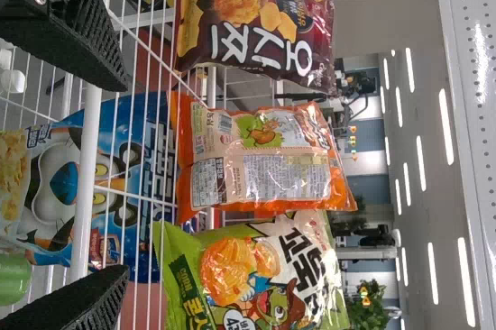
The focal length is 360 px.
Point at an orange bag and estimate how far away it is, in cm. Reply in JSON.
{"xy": [270, 160], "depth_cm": 42.4}
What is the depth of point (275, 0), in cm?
47.4
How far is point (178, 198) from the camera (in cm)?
41.8
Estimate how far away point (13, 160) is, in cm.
45.6
